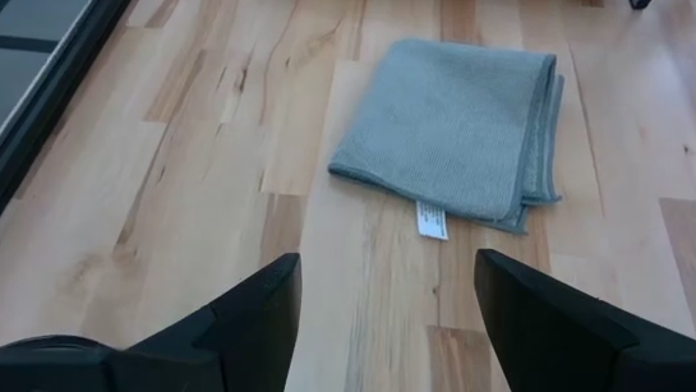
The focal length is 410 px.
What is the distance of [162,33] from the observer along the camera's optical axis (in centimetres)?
40.7

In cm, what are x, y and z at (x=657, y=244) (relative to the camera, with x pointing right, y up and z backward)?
(22.1, -3.5, -29.3)

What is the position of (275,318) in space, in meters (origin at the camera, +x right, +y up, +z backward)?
(-0.014, -0.024, -0.081)

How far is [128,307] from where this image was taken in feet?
0.896

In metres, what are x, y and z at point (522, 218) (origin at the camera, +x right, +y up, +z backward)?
(0.126, -0.017, -0.298)

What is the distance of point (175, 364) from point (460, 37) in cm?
41.6

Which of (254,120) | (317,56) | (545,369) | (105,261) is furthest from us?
(317,56)

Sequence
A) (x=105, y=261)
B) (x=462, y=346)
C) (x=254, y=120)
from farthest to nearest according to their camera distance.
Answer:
1. (x=254, y=120)
2. (x=105, y=261)
3. (x=462, y=346)

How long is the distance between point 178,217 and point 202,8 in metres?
0.243

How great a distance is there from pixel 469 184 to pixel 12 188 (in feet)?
1.139

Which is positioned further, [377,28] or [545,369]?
[377,28]

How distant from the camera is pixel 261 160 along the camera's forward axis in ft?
1.086

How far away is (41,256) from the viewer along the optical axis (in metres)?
0.291

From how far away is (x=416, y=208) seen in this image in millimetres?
305

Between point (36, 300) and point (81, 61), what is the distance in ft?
0.721

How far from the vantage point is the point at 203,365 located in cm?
5.3

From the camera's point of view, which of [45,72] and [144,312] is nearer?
[144,312]

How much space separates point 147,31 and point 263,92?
0.150 metres

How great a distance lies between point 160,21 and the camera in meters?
0.417

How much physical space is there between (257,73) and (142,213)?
0.528 feet

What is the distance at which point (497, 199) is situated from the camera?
11.61 inches

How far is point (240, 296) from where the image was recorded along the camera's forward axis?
0.256 ft

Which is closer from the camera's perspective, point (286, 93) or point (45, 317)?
point (45, 317)
